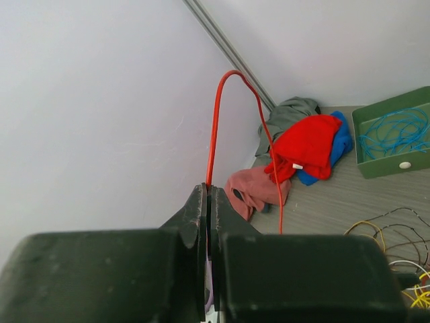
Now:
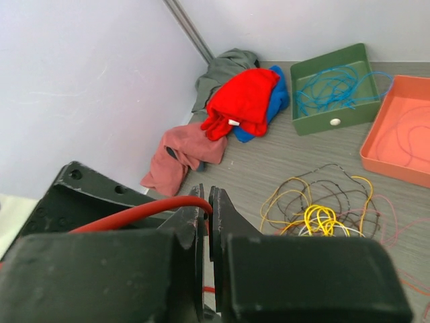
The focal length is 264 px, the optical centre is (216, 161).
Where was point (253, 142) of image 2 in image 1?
[317, 185]
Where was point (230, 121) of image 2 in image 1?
[293, 165]
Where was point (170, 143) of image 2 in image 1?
[237, 186]
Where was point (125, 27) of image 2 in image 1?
[199, 86]
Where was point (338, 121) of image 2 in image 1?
[408, 164]
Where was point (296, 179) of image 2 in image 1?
[366, 223]
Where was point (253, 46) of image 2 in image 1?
[313, 94]
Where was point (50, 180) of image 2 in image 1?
[133, 216]
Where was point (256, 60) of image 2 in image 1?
[317, 106]
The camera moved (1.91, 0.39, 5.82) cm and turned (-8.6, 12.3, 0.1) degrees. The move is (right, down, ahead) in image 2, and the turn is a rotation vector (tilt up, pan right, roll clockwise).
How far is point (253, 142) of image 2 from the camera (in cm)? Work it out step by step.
Same point in image 1: (317, 185)
Lens distortion: small
Without the rotation = (317, 185) rotated by (8.6, -12.3, -0.1) degrees = (256, 145)
Parallax in x = 256 - 253 = 3 px, too small to triangulate
Depth: about 72.2 cm
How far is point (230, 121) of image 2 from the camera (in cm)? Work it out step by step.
Same point in image 1: (293, 165)
Lens distortion: small
Without the rotation = (293, 165) rotated by (8.6, -12.3, -0.1) degrees = (235, 126)
Parallax in x = 235 - 230 = 5 px, too small to triangulate
Depth: about 70.2 cm
